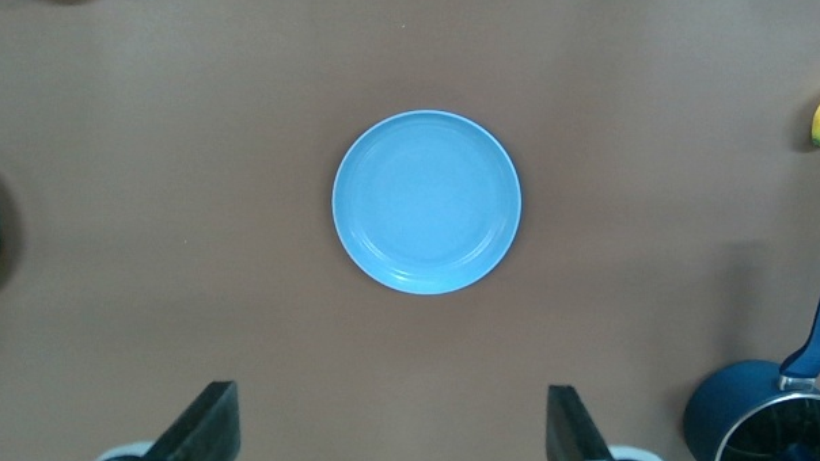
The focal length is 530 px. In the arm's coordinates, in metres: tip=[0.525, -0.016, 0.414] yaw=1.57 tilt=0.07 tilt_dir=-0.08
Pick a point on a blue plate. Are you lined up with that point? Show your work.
Blue plate: at (426, 201)
Where the gripper would land: (420, 189)
Gap right in the picture ~ 0.007 m
Gap up in the picture ~ -0.013 m
Picture right, in the arm's axes = (cos(yaw), sin(yaw)) = (cos(1.57), sin(1.57)) = (0.001, 1.000)
Picture up, in the arm's axes = (-sin(yaw), cos(yaw)) = (-1.000, 0.001)
Move = gap right * picture right + gap up * picture up = 0.007 * (0.001, 1.000) + (-0.013) * (-1.000, 0.001) = (0.013, 0.007) m
Goal = tip + move = (0.525, -0.016) + (0.013, 0.007) = (0.538, -0.009) m
Length of the move = sqrt(0.013**2 + 0.007**2) = 0.015 m
Lined up (within 0.02 m)? 0.015 < 0.02, so yes
